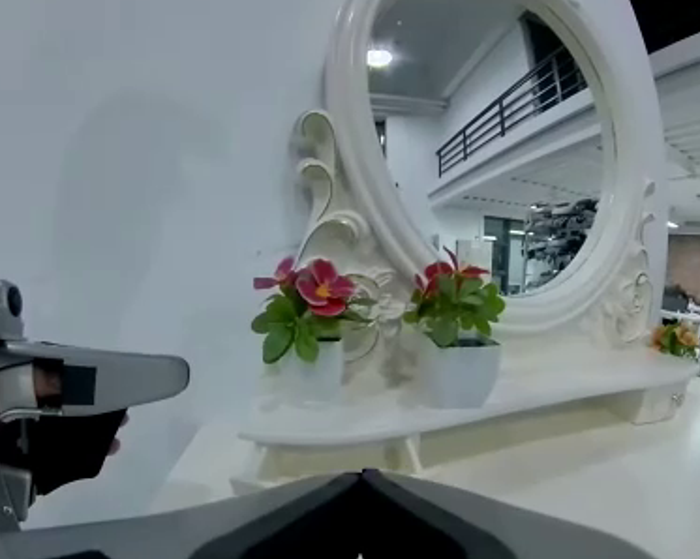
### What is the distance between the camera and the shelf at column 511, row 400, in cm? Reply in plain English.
The shelf at column 511, row 400 sits 25.1 cm from the camera.

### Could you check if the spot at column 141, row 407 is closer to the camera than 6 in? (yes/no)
No.

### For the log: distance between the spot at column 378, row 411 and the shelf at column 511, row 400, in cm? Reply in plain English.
The actual distance between the spot at column 378, row 411 and the shelf at column 511, row 400 is close to 14.2 cm.

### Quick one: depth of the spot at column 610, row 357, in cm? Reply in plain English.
The distance from the camera to the spot at column 610, row 357 is 35.9 cm.

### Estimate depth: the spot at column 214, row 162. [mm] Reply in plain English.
In this image, the depth of the spot at column 214, row 162 is roughly 351 mm.

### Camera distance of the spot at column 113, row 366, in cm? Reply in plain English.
Seen from the camera, the spot at column 113, row 366 lies at a depth of 10.8 cm.

